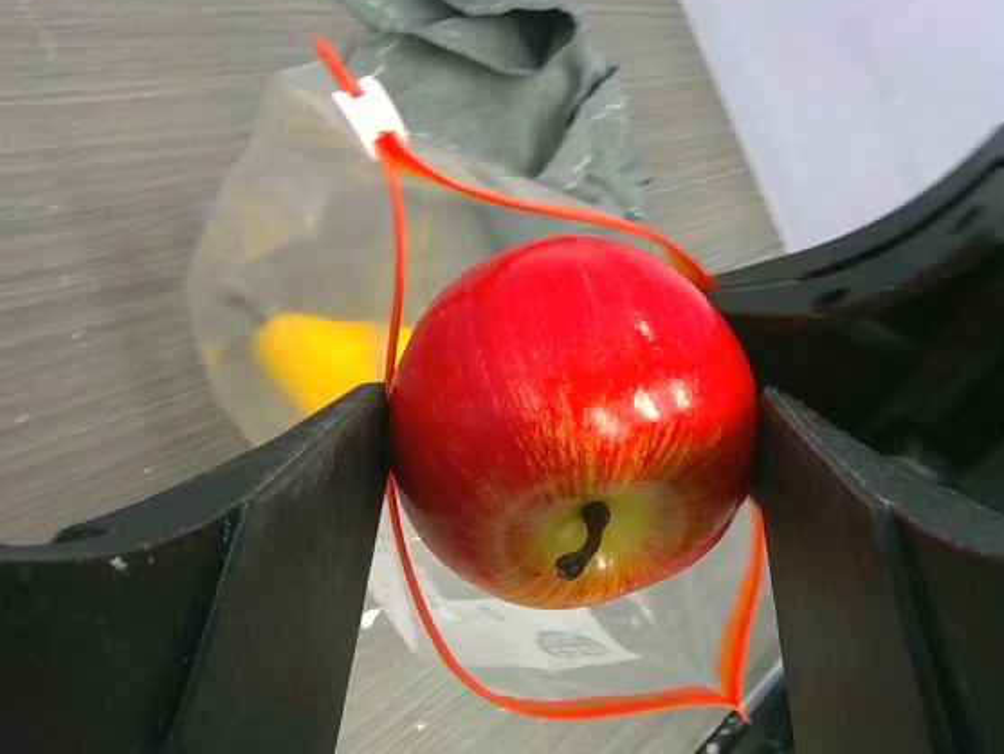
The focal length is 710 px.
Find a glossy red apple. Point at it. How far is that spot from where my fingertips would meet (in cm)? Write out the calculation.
Where the fingertips would meet: pixel (566, 404), depth ≈ 14.9 cm
Glossy red apple: pixel (574, 410), depth ≈ 11.5 cm
Forward = object depth - fingertip depth = 11.5 - 14.9 = -3.4 cm
Right of the fingertips ≈ 0.2 cm
Down from the fingertips ≈ -0.3 cm
Straight-line distance = sqrt(forward^2 + right^2 + down^2) = sqrt((-3.4)^2 + 0.2^2 + (-0.3)^2) = 3.4 cm
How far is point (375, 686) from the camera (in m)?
0.360
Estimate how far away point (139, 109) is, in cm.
36.8
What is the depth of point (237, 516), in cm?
8.1
